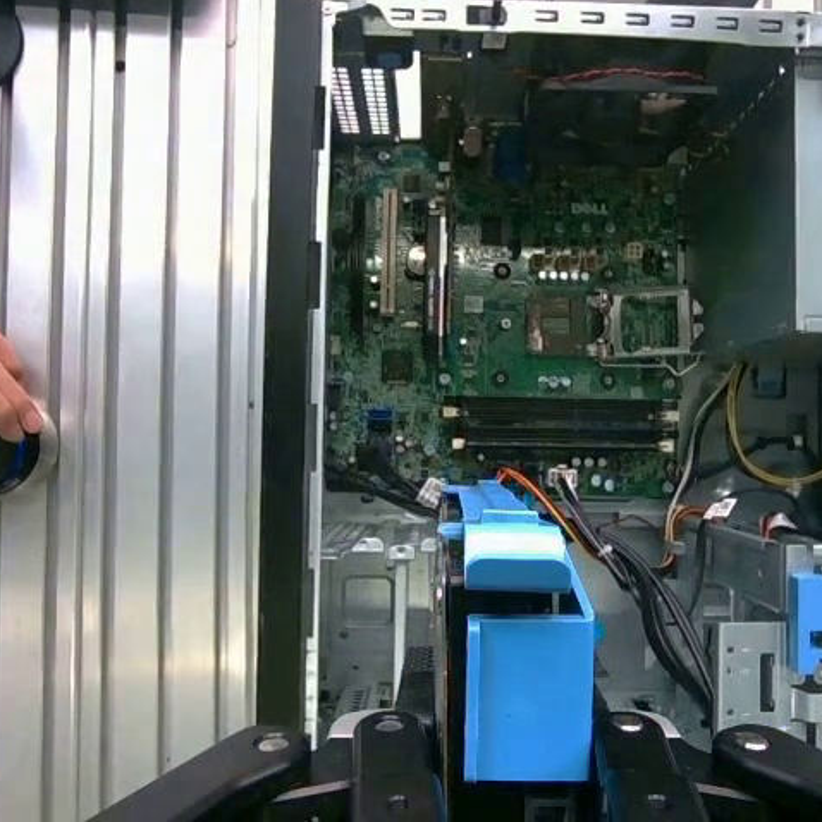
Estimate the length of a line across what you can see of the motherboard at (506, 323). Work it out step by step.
Real span ≈ 21.1 cm
Edges: (496, 469), (518, 165)
Span in pixels = √((518 - 496)² + (469 - 165)²) = 305 px
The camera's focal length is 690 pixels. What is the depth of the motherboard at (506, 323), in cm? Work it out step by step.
Distance from the camera = focal length · real span / span in pixels = 690 · 21.1 / 305 = 47.7 cm
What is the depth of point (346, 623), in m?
0.48
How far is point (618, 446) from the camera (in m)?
0.46
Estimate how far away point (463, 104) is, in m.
0.42
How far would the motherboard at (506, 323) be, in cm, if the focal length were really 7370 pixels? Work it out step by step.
Distance from the camera = focal length · real span / span in pixels = 7370 · 21.1 / 305 = 509.9 cm
